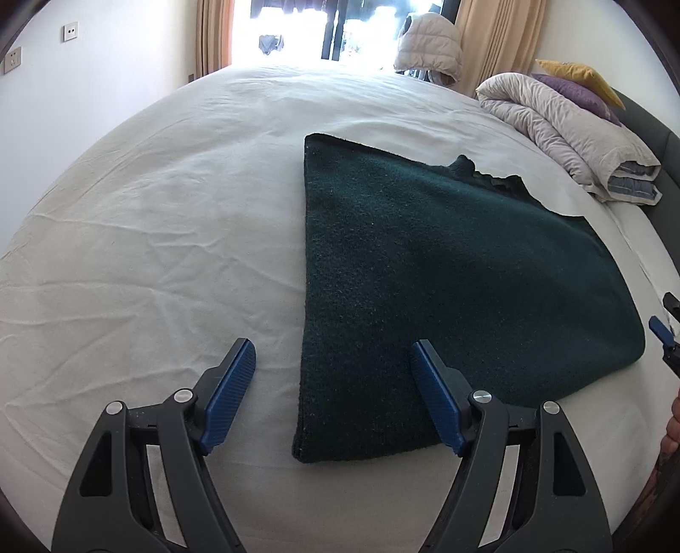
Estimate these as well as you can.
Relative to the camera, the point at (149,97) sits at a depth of 42.5 inches.
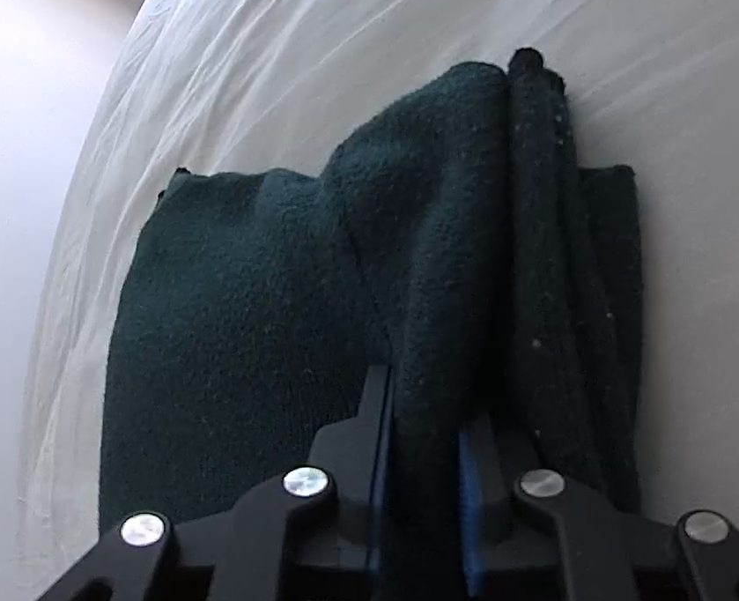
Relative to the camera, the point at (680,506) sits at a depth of 4.0 inches.
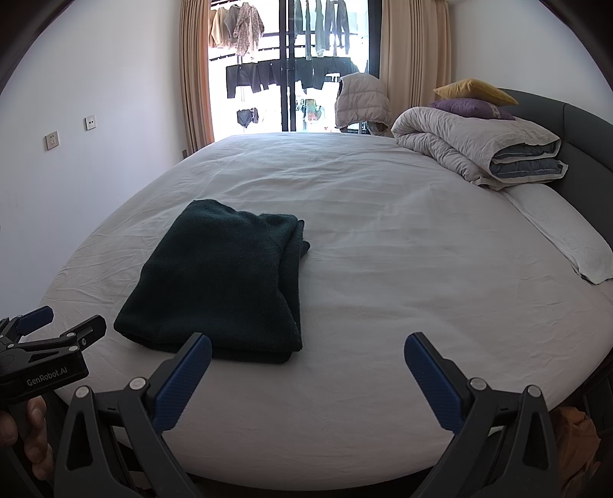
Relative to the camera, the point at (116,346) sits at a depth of 9.6 inches.
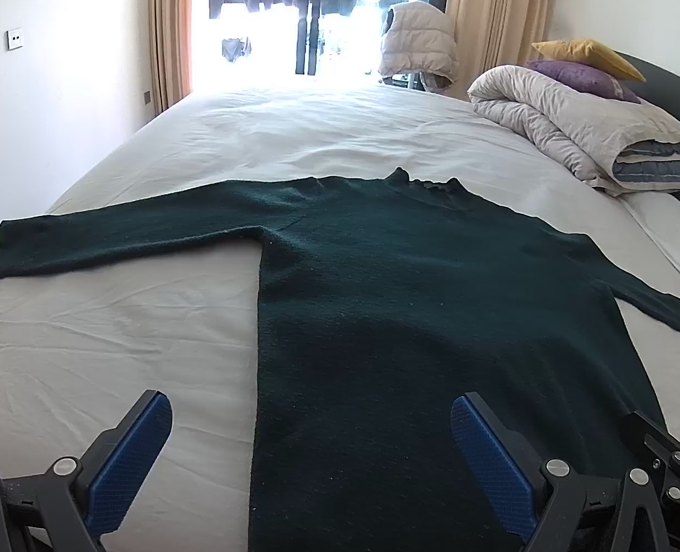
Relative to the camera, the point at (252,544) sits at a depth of 6.7 inches.
